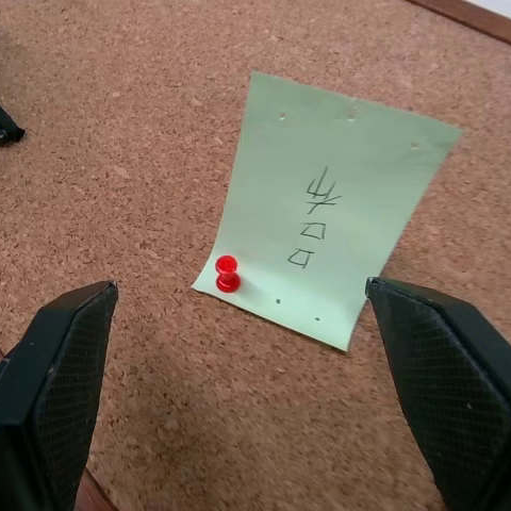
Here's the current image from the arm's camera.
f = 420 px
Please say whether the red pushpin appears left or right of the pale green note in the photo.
left
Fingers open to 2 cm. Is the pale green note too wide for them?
yep
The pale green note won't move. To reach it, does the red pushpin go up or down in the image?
up
